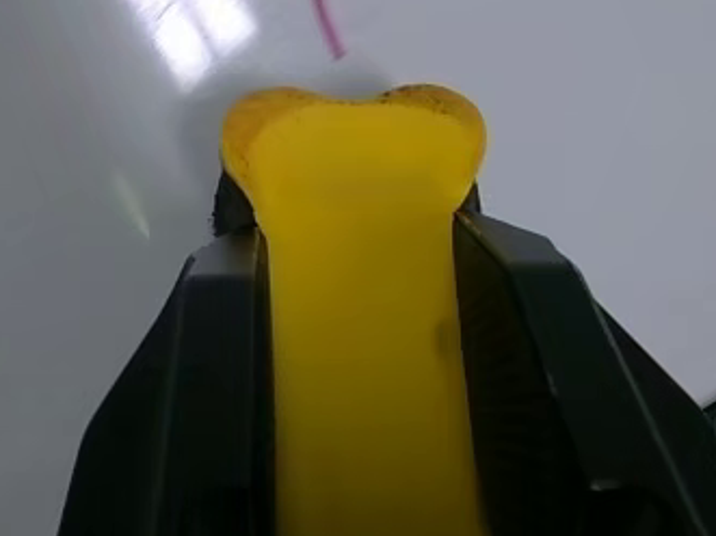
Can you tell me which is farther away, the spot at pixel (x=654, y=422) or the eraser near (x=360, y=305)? The eraser near (x=360, y=305).
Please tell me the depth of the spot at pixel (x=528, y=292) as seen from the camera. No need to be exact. 77 mm.
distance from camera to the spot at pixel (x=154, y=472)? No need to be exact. 64 mm.
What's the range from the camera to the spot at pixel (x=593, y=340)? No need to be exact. 73 mm.
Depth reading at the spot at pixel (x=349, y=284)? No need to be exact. 91 mm.
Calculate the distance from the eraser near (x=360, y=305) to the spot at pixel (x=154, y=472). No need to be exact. 33 mm.
